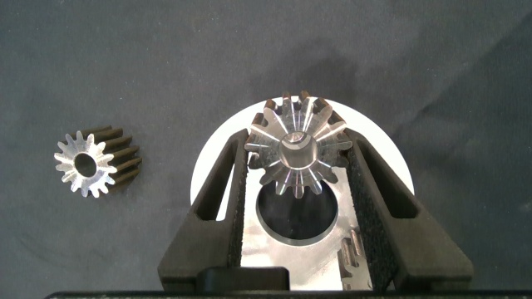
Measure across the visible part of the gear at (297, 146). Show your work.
True size ≈ 3.8 cm
Opposite edges: (276, 181), (325, 101)
Apparent size = sqrt((325 - 276)^2 + (181 - 101)^2) = 94 px
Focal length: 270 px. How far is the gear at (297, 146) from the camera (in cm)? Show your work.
Depth = focal length * true size / apparent size = 270 * 3.8 / 94 = 10.9 cm
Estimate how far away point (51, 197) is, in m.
0.203
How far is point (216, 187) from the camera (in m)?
0.093
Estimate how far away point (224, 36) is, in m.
0.158
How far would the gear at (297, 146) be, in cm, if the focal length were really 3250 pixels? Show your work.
Depth = focal length * true size / apparent size = 3250 * 3.8 / 94 = 131.4 cm
